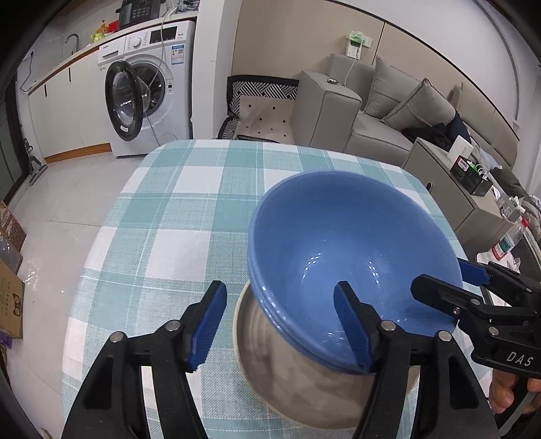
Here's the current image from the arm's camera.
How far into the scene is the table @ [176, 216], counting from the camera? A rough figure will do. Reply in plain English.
It's 271 millimeters away.

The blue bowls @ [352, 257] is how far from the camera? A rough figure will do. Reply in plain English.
196 millimeters from the camera.

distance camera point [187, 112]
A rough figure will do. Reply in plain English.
The camera is 950 millimeters from point [187, 112].

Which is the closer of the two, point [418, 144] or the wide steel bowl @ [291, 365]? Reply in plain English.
The wide steel bowl @ [291, 365], by the look of it.

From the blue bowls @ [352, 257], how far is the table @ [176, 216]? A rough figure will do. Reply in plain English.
Around 237 millimeters.

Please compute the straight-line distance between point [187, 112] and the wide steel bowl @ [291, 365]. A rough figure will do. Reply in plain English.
Somewhere around 1256 millimeters.

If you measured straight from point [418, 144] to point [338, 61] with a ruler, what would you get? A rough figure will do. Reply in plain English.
About 918 millimeters, straight-line.

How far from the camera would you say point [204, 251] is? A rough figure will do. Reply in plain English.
Around 245 millimeters.

